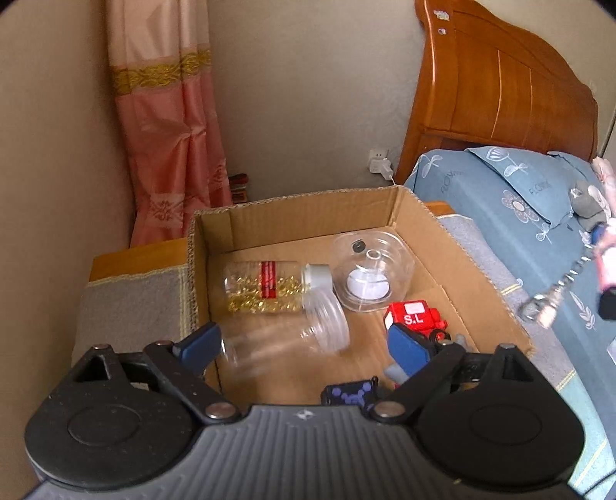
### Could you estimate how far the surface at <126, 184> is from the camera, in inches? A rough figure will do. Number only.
23

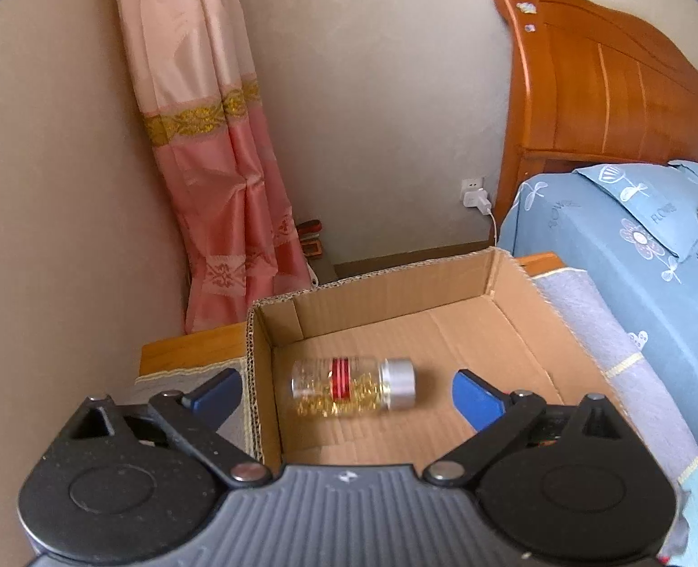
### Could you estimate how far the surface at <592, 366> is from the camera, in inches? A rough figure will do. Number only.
8

